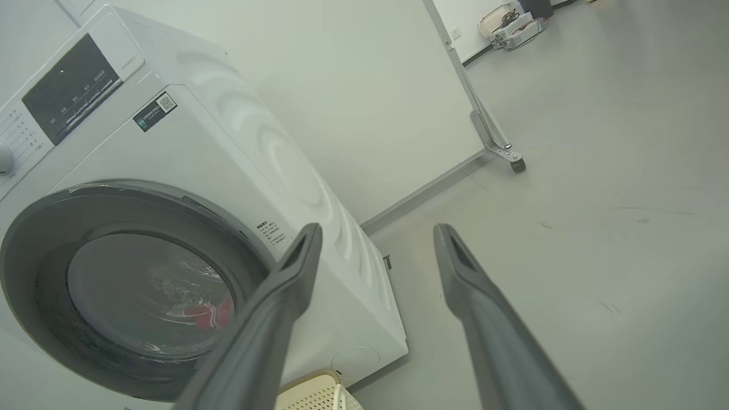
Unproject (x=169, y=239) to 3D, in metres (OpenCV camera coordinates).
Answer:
(-0.315, 0.056, 0.465)

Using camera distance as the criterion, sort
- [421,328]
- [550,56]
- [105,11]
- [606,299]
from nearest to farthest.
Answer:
[105,11] → [606,299] → [421,328] → [550,56]

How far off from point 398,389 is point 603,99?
1267 mm

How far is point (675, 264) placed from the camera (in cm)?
50.4

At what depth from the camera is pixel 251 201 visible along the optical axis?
47.1cm

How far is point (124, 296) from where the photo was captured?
0.570 metres

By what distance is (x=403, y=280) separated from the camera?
0.909m

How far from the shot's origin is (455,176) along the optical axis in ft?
4.207

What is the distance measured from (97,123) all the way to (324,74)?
69.0 cm

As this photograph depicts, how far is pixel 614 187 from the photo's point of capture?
74.0 centimetres

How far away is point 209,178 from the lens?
0.451 meters

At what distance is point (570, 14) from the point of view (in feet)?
8.100

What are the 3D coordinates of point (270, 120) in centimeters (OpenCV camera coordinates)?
(-24.9, -22.5, 79.6)

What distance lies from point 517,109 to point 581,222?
96.8cm

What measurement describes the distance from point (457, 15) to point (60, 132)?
321.9 centimetres

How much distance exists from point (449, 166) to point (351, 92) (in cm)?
46.5

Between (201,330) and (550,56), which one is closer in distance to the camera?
(201,330)

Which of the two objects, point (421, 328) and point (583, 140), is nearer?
point (421, 328)

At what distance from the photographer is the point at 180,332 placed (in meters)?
0.612

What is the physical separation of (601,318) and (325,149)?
90.3cm

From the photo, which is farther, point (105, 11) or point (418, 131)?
point (418, 131)

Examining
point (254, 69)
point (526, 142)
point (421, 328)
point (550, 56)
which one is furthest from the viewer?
point (550, 56)

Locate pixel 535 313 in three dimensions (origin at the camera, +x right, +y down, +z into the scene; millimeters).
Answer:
(362, 227, 585)
